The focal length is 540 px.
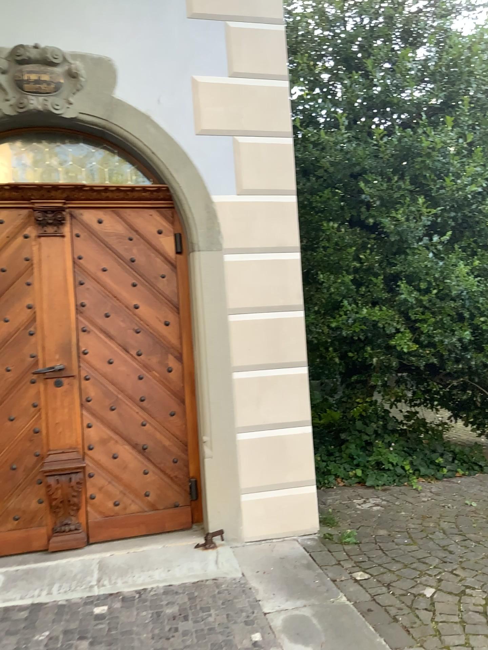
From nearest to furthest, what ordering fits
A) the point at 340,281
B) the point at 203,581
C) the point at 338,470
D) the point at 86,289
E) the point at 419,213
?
the point at 203,581 → the point at 86,289 → the point at 419,213 → the point at 340,281 → the point at 338,470

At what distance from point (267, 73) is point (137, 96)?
861mm

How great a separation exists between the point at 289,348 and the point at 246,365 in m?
0.30

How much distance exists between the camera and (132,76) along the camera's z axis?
3324mm

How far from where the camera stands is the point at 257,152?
3494 mm

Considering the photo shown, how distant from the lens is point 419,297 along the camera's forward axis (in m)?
4.10

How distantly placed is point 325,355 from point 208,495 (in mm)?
1776

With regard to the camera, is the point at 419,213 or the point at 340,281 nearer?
the point at 419,213

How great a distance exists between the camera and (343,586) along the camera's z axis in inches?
108

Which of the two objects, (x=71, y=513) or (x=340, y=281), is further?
(x=340, y=281)

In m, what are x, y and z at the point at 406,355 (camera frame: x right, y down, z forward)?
(1.31, 0.30, 4.36)

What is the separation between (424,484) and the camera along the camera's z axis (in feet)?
14.5

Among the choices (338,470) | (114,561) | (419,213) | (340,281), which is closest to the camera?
(114,561)

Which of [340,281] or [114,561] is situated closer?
[114,561]

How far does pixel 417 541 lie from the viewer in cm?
326

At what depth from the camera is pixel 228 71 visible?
11.5 ft

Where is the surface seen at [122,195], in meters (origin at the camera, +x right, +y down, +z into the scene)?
(-0.75, -0.76, 3.38)

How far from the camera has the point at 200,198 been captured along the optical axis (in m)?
3.37

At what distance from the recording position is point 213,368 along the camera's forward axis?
10.9 feet

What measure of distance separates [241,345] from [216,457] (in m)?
0.70

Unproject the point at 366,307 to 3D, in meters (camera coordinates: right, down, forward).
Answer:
(0.97, -0.08, 4.28)

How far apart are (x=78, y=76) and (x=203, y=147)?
2.73 feet

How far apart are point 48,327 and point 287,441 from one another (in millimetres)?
1616
